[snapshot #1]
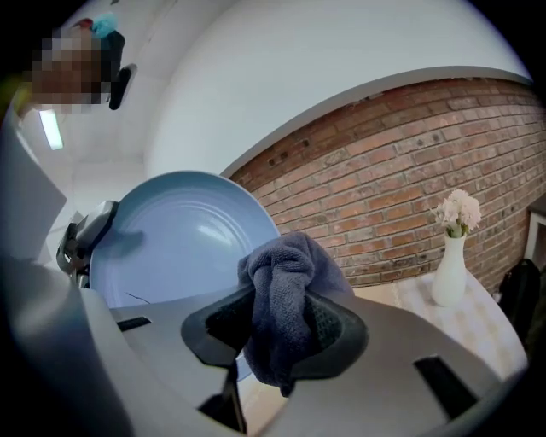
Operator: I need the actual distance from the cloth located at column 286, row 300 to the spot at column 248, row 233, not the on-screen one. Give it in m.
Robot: 0.098 meters
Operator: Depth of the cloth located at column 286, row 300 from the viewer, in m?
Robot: 0.078 meters
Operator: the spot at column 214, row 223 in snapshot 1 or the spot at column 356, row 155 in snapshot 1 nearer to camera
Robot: the spot at column 214, row 223 in snapshot 1
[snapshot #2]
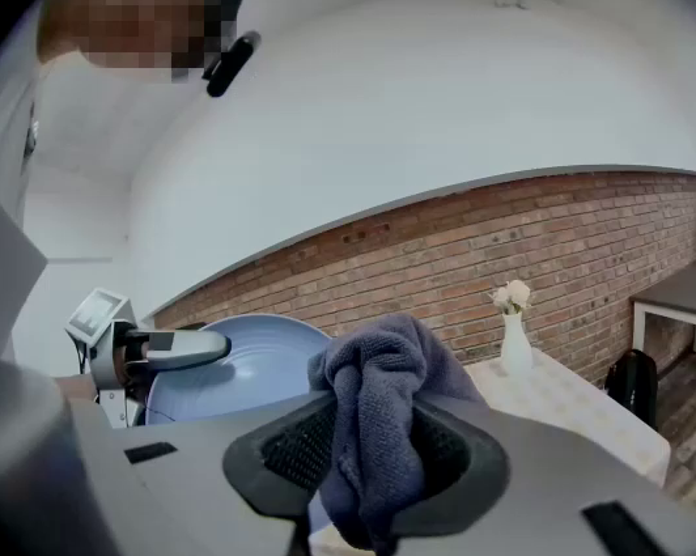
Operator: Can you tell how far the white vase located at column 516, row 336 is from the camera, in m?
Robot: 0.487 meters
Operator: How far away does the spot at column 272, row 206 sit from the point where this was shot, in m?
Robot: 0.976 meters
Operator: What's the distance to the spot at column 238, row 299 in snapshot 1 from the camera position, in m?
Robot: 0.074 meters
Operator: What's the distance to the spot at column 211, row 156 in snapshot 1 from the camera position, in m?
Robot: 0.716 meters
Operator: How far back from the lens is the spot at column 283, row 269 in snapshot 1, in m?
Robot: 0.091 meters
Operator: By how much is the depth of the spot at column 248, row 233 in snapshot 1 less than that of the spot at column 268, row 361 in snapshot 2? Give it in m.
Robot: 0.075 meters
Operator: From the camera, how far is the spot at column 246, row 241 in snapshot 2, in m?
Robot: 1.044 meters
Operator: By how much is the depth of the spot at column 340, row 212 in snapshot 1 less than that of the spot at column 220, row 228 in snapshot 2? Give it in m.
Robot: 0.564 meters
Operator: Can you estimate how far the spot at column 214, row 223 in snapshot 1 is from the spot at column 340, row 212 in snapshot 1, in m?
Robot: 0.561 meters
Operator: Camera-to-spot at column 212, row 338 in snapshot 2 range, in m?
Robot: 0.166 meters
